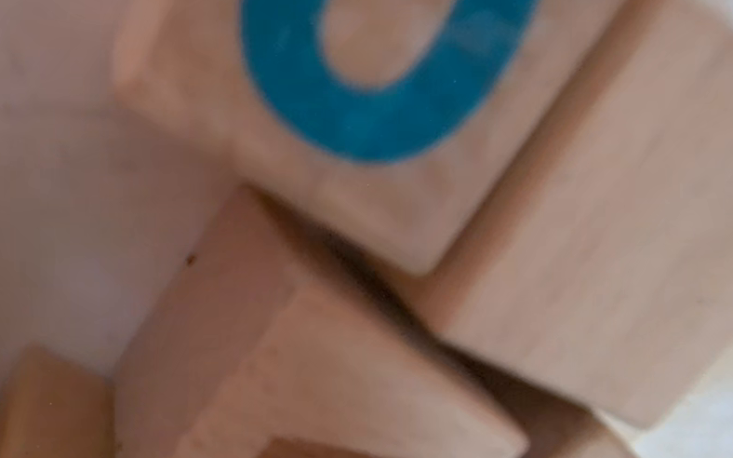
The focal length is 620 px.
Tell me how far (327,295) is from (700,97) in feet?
0.101

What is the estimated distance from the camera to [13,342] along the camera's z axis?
7.2 centimetres

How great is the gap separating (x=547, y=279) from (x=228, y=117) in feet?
0.101

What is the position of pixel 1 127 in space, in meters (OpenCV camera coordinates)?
(-0.041, -0.011, 0.064)

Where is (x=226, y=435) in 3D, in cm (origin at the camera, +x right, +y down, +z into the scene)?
(-1.3, 1.8, 5.5)

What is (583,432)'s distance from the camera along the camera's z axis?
6.9 centimetres

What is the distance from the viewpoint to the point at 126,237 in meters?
0.074

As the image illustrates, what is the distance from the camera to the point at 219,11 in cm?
4.4

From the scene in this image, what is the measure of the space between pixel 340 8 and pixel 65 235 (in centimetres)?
4.4

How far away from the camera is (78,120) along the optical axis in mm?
68

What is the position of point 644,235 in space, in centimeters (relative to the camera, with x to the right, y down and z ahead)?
(2.2, 0.1, 6.2)

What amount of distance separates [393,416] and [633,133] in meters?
0.028

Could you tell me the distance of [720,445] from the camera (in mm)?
123

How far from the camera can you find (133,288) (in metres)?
0.076

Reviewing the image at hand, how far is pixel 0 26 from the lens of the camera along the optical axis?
6.2 centimetres

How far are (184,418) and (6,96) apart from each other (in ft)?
0.129

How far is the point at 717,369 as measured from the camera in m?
0.115
